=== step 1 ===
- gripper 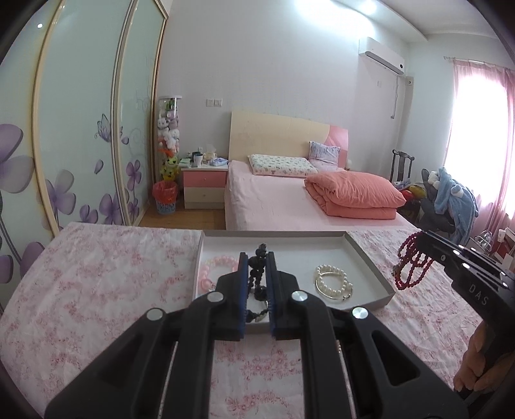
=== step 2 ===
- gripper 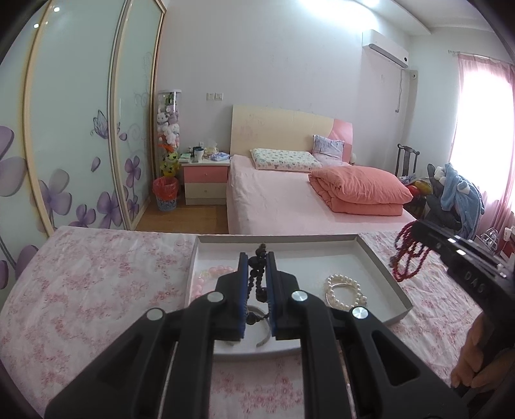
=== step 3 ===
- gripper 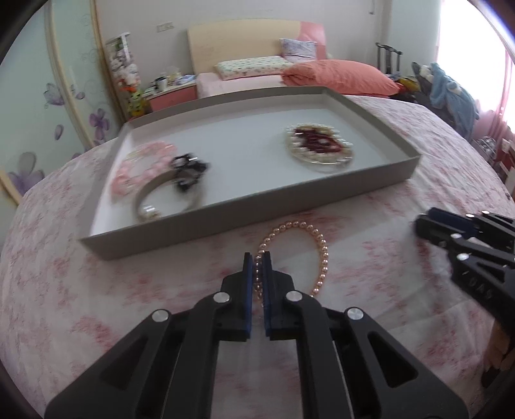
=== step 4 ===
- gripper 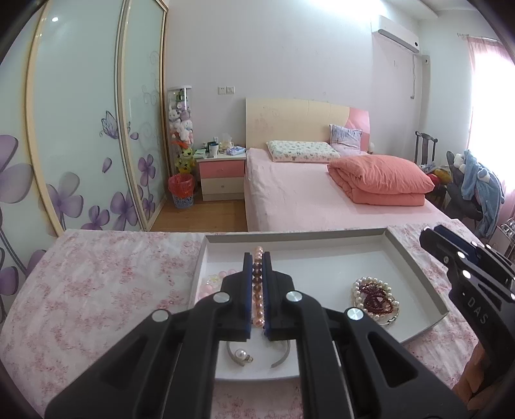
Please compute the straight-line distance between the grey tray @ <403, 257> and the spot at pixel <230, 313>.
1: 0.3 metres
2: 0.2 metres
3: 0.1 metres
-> 1
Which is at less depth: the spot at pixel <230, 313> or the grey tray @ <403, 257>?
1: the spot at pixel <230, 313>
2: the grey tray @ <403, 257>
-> 1
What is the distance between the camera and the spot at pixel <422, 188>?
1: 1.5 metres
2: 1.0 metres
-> 2
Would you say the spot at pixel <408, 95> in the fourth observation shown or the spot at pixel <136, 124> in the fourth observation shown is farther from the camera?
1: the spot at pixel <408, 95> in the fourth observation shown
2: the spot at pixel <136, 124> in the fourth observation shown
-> 1
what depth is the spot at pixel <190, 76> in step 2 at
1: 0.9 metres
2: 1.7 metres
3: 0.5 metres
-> 2
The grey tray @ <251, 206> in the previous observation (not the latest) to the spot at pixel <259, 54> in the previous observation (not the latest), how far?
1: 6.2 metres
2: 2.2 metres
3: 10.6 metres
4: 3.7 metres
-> 2
